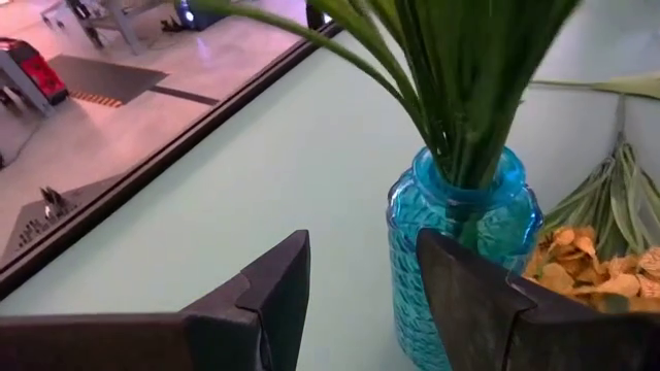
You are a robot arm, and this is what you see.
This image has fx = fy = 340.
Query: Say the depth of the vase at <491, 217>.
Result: 11.3 cm
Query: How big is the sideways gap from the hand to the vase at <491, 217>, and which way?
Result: right by 4.4 cm
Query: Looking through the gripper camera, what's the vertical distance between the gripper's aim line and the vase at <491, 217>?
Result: up by 0.7 cm
